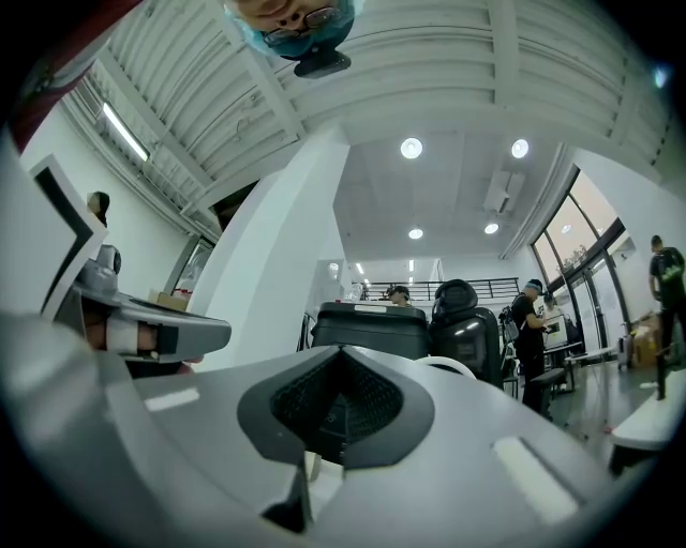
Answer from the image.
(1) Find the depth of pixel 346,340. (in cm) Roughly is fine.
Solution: 65 centimetres
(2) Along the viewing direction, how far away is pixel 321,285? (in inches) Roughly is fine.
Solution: 83 inches
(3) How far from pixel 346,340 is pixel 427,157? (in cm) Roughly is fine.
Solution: 511 centimetres
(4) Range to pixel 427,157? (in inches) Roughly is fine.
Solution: 145 inches
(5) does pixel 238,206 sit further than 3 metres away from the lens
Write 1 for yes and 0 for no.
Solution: 0
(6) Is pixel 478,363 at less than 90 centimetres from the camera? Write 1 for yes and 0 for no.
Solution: 1
